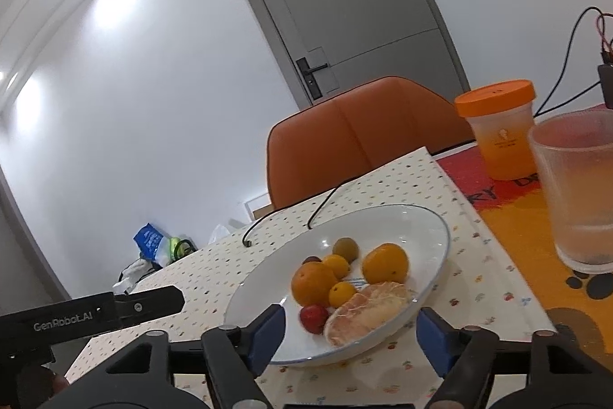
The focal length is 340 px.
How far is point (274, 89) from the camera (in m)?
1.626
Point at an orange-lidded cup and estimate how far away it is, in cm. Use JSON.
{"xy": [497, 112], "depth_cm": 32.7}
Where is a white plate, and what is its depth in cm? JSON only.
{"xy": [413, 228], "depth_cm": 30.6}
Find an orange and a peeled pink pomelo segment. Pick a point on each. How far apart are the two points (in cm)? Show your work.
Orange: pixel (388, 262), depth ≈ 26.1 cm
Peeled pink pomelo segment: pixel (375, 305), depth ≈ 24.0 cm
Gap across the image ≈ 3.1 cm
Depth gap = 26.1 − 24.0 = 2.1 cm
Total distance = √(gap across the image² + depth gap²) = √(3.1² + 2.1²) = 3.7 cm
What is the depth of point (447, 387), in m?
0.065
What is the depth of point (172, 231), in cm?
196.8
